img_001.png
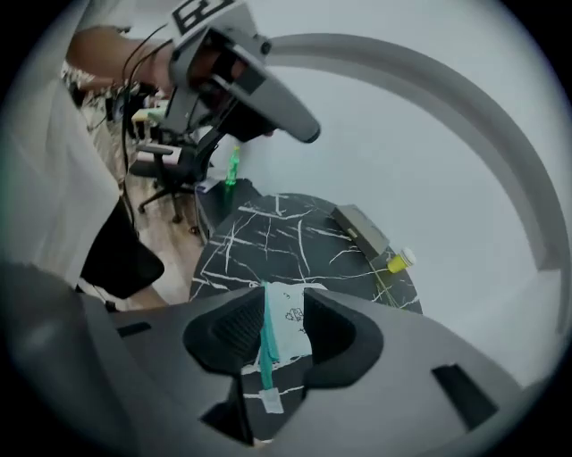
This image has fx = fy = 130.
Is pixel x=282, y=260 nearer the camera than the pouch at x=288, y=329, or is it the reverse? pouch at x=288, y=329
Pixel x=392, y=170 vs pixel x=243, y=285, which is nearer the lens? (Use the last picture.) pixel x=243, y=285
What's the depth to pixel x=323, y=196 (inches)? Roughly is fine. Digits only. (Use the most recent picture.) 29
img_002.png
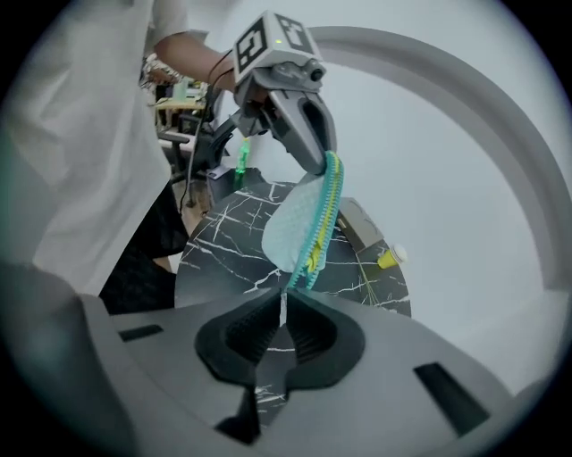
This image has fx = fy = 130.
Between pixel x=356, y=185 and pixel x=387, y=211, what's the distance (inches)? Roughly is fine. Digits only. 8
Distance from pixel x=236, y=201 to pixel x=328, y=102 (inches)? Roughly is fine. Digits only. 29
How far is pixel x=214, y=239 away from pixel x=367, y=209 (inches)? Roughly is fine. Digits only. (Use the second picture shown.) 26
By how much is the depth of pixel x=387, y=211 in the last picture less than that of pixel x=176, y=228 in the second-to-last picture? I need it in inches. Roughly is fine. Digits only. 16
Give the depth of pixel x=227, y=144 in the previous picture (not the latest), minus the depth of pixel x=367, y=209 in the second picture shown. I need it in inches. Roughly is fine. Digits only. 22
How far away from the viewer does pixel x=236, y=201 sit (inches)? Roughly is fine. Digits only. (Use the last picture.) 16
